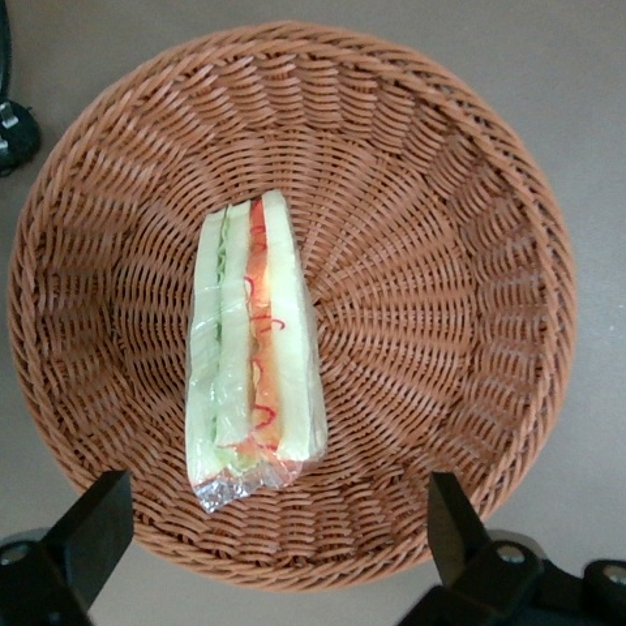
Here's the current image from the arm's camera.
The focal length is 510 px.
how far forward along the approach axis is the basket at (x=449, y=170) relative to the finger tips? around 0.121 m
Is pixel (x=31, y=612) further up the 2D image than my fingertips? no
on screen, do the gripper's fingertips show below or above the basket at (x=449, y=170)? below
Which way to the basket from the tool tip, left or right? right
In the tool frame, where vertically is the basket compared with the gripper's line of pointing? up 0.112 m
